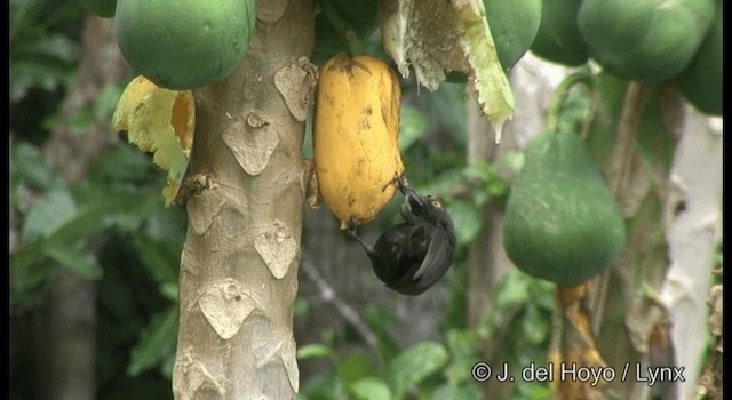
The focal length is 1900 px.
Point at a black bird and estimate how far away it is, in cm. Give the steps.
Location: (413, 245)
Endpoints: (396, 290), (431, 198)
Size in pixels = √((431 - 396)² + (290 - 198)²) = 98 px
Actual size ≈ 10.9 cm
Depth = focal length × actual size / size in pixels = 1900 × 10.9 / 98 = 211.3 cm
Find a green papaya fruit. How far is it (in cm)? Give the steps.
Location: (562, 214)
Endpoints: (550, 133), (571, 286)
Size in pixels = √((571 - 550)² + (286 - 133)²) = 154 px
Actual size ≈ 22.4 cm
Depth = focal length × actual size / size in pixels = 1900 × 22.4 / 154 = 276.4 cm
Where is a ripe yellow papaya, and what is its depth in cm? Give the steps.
Location: (356, 137)
Endpoints: (356, 57), (356, 224)
Size in pixels = 224 - 57 = 167 px
Actual size ≈ 17.7 cm
Depth = focal length × actual size / size in pixels = 1900 × 17.7 / 167 = 201.4 cm
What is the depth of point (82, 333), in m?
4.044
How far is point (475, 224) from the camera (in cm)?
359.1
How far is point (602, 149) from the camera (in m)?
2.917
